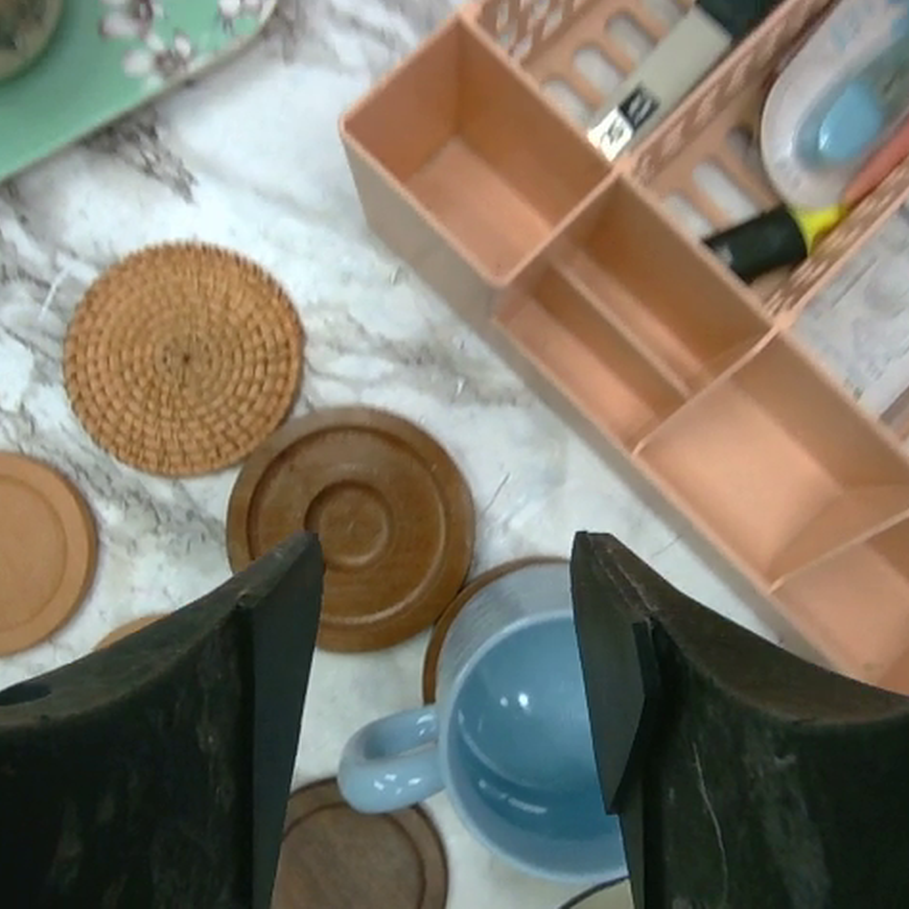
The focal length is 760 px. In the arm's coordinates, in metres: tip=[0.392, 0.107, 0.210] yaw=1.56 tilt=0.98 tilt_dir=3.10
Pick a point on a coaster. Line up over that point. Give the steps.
Coaster: pixel (185, 334)
Where the gripper would land: (443, 537)
Error right in the image ≈ -0.116 m
Error up in the image ≈ 0.092 m
Image right, in the arm's axes = (cos(yaw), sin(yaw)) = (cos(1.56), sin(1.56)) = (0.011, 1.000)
Image up, in the arm's axes = (-sin(yaw), cos(yaw)) = (-1.000, 0.011)
Move = error right × image right + error up × image up = -0.116 × (0.011, 1.000) + 0.092 × (-1.000, 0.011) = (-0.093, -0.115) m
Goal = tip + move = (0.392, 0.107) + (-0.093, -0.115) = (0.299, -0.008) m
Distance to move = √((-0.093)² + (-0.115)²) = 0.148 m
Lined up before the move (within 0.02 m)? 0.148 ≥ 0.02, so no
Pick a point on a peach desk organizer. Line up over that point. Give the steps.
Peach desk organizer: pixel (808, 478)
Where the gripper would land: (443, 537)
Error right in the image ≈ 0.159 m
Error up in the image ≈ 0.024 m
Image right, in the arm's axes = (cos(yaw), sin(yaw)) = (cos(1.56), sin(1.56)) = (0.011, 1.000)
Image up, in the arm's axes = (-sin(yaw), cos(yaw)) = (-1.000, 0.011)
Move = error right × image right + error up × image up = 0.159 × (0.011, 1.000) + 0.024 × (-1.000, 0.011) = (-0.022, 0.159) m
Goal = tip + move = (0.392, 0.107) + (-0.022, 0.159) = (0.370, 0.266) m
Distance to move = √((-0.022)² + 0.159²) = 0.161 m
Lined up before the move (within 0.02 m)? 0.161 ≥ 0.02, so no
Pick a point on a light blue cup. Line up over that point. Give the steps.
Light blue cup: pixel (505, 741)
Where the gripper would land: (443, 537)
Error right in the image ≈ 0.027 m
Error up in the image ≈ -0.090 m
Image right, in the arm's axes = (cos(yaw), sin(yaw)) = (cos(1.56), sin(1.56)) = (0.011, 1.000)
Image up, in the arm's axes = (-sin(yaw), cos(yaw)) = (-1.000, 0.011)
Move = error right × image right + error up × image up = 0.027 × (0.011, 1.000) + (-0.090) × (-1.000, 0.011) = (0.090, 0.026) m
Goal = tip + move = (0.392, 0.107) + (0.090, 0.026) = (0.482, 0.133) m
Distance to move = √(0.090² + 0.026²) = 0.094 m
Lined up before the move (within 0.02 m)? 0.094 ≥ 0.02, so no
